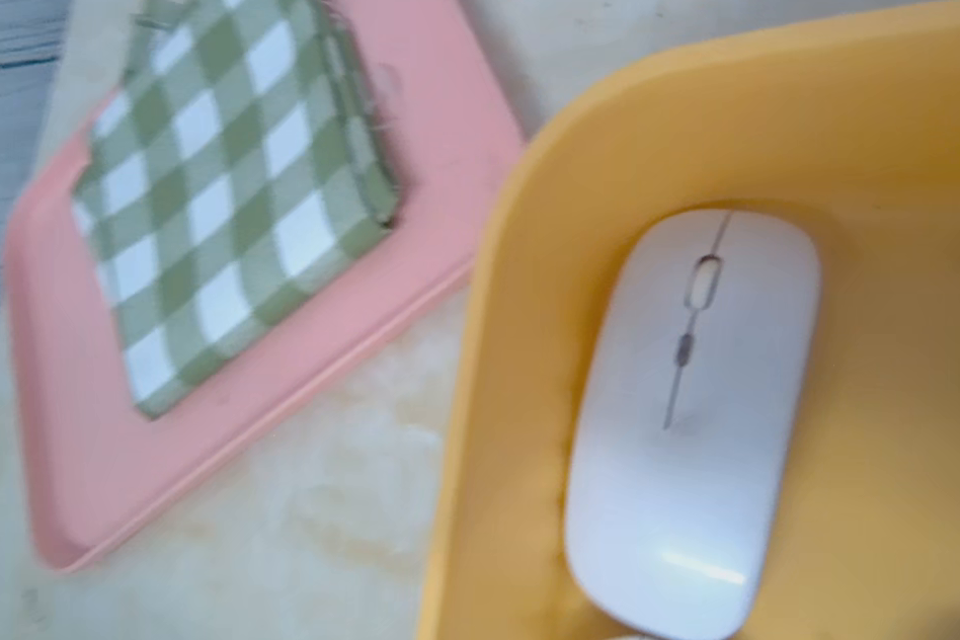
The true width of the white mouse @ [712, 307] is 54 millimeters.
